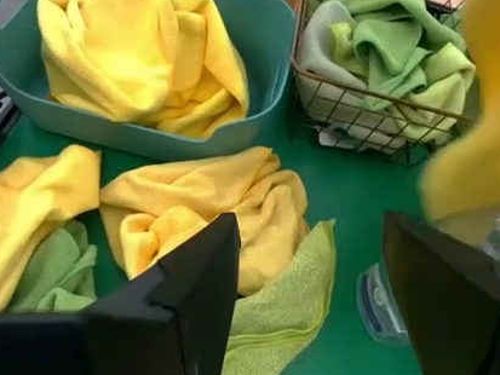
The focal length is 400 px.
Operator: The teal basket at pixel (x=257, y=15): lateral and vertical shift needed to align the TCP? Report lengths in centimeters. No need to be exact.
Robot: Move 2 cm to the left and 6 cm up to align with the teal basket.
Operator: What translation, sideways and vertical only, points the jaws at the green towel at pixel (x=279, y=316)? Report lengths in centimeters. No need to be exact.
Robot: You'd go 0 cm to the left and 17 cm down.
Operator: To get the yellow towel at pixel (x=144, y=63) straight ahead of the gripper, up or down in its camera view?
Robot: Direction: up.
Operator: is the yellow towel at pixel (x=144, y=63) on the gripper's right side
Robot: no
Operator: The green towel at pixel (x=279, y=316) — how far ahead of the fingertips along the approach axis? Report lengths in centimeters. No need to be exact.
Robot: 16 cm forward.
Operator: Distance from the jaw tips to the teal basket along the approach axis? Report lengths in centimeters. No need to be exact.
Robot: 37 cm along the approach axis.
